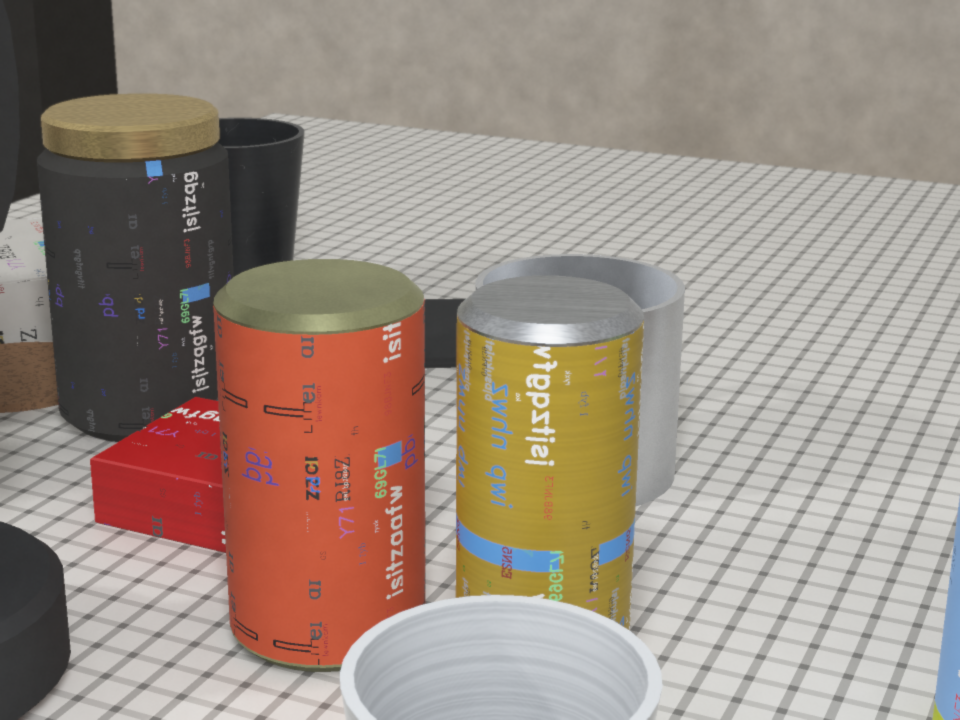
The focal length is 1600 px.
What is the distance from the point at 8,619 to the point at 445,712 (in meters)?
0.16

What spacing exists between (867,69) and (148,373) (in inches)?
103.25

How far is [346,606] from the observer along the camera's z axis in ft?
1.67

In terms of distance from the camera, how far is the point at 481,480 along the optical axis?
454 millimetres

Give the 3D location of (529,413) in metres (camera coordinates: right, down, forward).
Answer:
(0.014, 0.015, 0.439)

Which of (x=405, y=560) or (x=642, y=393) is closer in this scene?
(x=405, y=560)

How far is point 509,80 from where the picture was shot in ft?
10.60

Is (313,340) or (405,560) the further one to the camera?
(405,560)

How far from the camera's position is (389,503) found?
50.4 centimetres

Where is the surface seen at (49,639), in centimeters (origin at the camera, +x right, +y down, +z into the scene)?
(-13.3, 8.6, 49.6)

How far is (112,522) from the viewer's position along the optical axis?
61.5 centimetres

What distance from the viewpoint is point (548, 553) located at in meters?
0.45

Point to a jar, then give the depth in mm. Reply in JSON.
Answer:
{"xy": [133, 255], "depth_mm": 659}

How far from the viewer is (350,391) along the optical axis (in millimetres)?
483

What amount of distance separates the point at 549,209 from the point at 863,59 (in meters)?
2.17

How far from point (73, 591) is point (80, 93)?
1324 millimetres

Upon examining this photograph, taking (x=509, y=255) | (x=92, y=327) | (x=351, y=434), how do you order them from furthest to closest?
(x=509, y=255), (x=92, y=327), (x=351, y=434)

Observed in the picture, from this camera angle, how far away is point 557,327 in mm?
433
